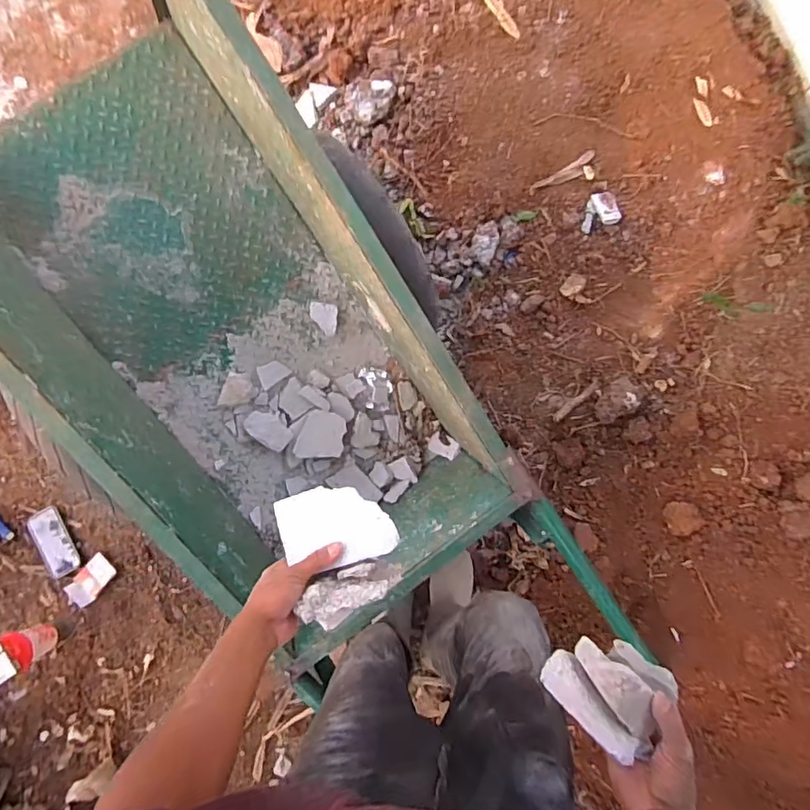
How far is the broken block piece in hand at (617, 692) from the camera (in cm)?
57.8
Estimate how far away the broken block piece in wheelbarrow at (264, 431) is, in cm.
116.2
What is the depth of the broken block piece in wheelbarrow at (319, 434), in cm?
117.9
